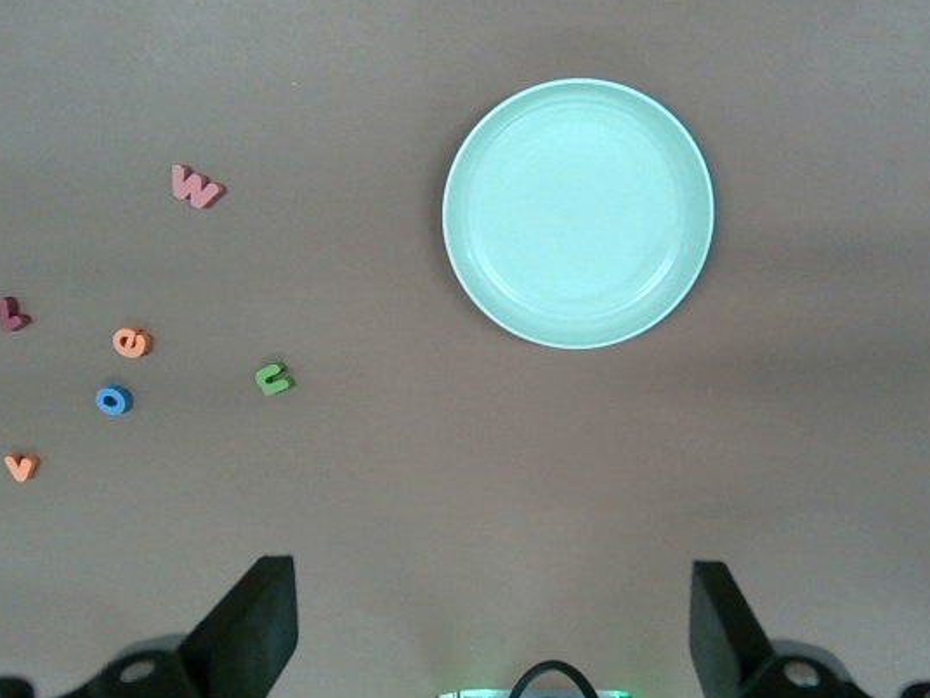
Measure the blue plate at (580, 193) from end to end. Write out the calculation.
True size ≈ 19.8 cm
Opposite edges: (577, 79), (577, 348)
Apparent size = 348 − 79 = 269 px
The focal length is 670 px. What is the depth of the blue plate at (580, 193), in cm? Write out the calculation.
Depth = focal length × true size ÷ apparent size = 670 × 19.8 ÷ 269 = 49.3 cm
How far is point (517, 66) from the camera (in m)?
0.482
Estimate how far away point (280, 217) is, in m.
0.519
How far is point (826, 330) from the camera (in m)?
0.543
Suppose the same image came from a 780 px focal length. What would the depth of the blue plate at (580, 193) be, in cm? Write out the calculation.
Depth = focal length × true size ÷ apparent size = 780 × 19.8 ÷ 269 = 57.4 cm
